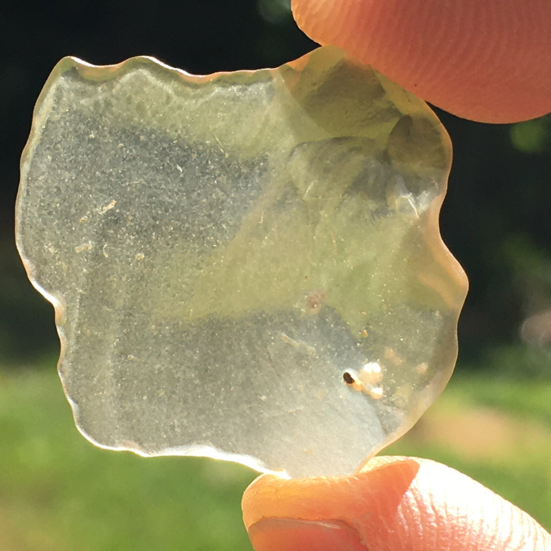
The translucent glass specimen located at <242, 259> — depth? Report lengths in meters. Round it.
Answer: Maybe 0.08 meters.
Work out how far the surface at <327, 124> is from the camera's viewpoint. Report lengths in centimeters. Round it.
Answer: 8 centimeters or so.
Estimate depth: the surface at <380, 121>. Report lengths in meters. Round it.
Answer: That's 0.07 meters.
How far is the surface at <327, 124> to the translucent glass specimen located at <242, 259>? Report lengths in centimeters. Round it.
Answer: Roughly 1 centimeter.
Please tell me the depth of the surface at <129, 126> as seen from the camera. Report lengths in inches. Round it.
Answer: 3 inches, roughly.
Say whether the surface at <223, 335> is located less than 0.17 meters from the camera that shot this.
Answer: yep
